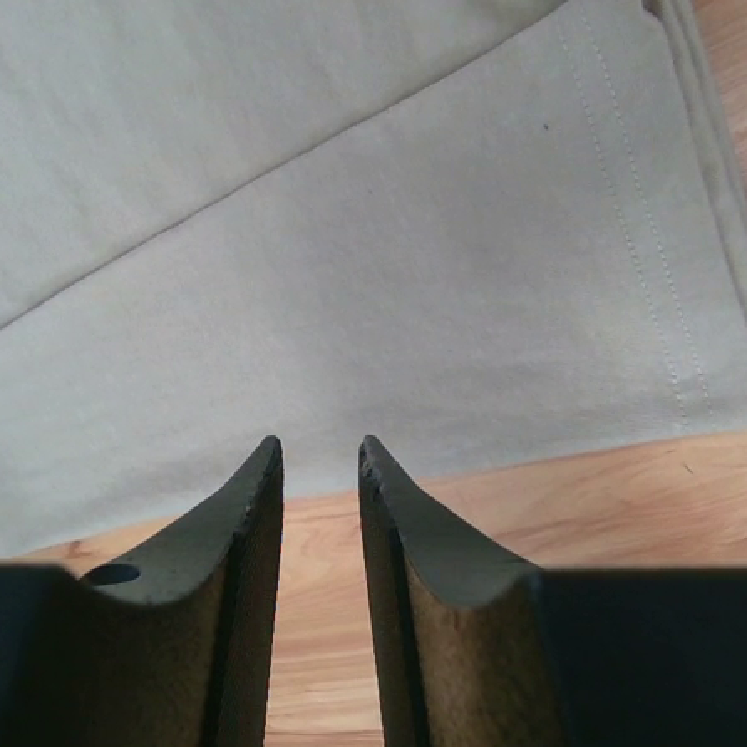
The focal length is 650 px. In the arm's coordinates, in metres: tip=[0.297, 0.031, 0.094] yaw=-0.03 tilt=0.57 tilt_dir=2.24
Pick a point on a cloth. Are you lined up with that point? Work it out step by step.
Cloth: at (163, 221)
Going straight down, the gripper lands at: (413, 333)
Offset right in the image ≈ -0.094 m
Offset up in the image ≈ 0.029 m
Image right, in the arm's axes = (cos(yaw), sin(yaw)) = (cos(-0.03), sin(-0.03)) = (1.000, -0.030)
Image up, in the arm's axes = (-sin(yaw), cos(yaw)) = (0.030, 1.000)
Move = offset right · image right + offset up · image up = -0.094 · (1.000, -0.030) + 0.029 · (0.030, 1.000) = (-0.093, 0.032) m
Goal = tip + move = (0.297, 0.031) + (-0.093, 0.032) = (0.204, 0.063) m
Length of the move = √((-0.093)² + 0.032²) = 0.098 m
Lined up (within 0.02 m)? 0.098 ≥ 0.02, so no
